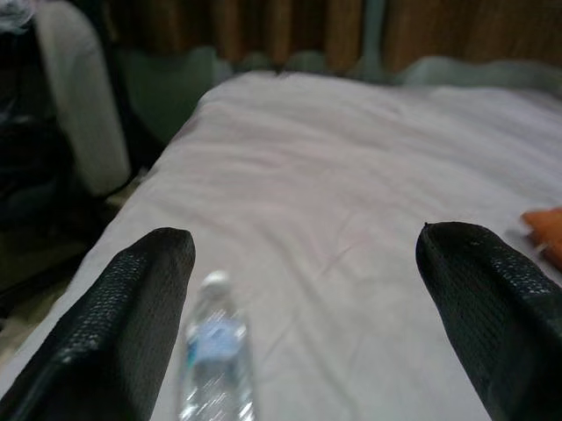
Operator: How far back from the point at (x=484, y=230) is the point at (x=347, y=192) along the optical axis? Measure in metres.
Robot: 0.465 m
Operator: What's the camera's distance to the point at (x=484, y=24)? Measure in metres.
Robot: 0.790 m
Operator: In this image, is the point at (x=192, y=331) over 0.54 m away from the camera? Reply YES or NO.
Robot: NO
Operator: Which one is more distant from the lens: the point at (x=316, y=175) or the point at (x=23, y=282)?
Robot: The point at (x=23, y=282)
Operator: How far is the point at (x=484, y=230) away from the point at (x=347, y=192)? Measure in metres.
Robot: 0.469 m
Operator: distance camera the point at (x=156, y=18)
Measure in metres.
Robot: 0.824 m
